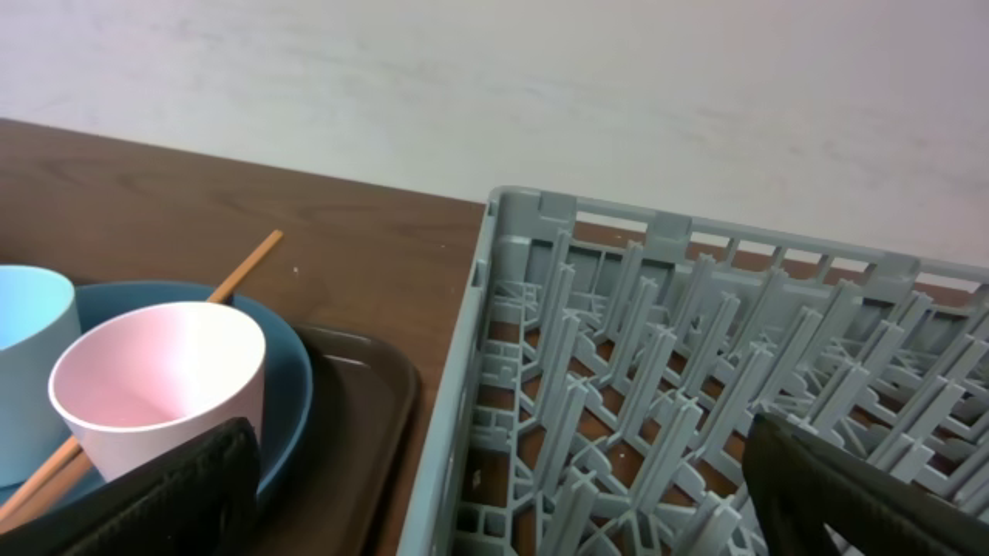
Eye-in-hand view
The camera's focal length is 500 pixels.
horizontal and vertical end effector correction for the chopstick seen at [67, 465]: Left: 20 cm, down: 10 cm
sideways move to the white-pink cup seen at [159, 372]: Left: 16 cm
fingertips to the white-pink cup seen at [159, 372] along approach axis: 13 cm
the plate seen at [104, 300] left-right relation to gripper: Left
fingertip plane to the plate seen at [104, 300]: 19 cm
sideways alignment to the small pale blue bowl seen at [28, 345]: Left: 19 cm
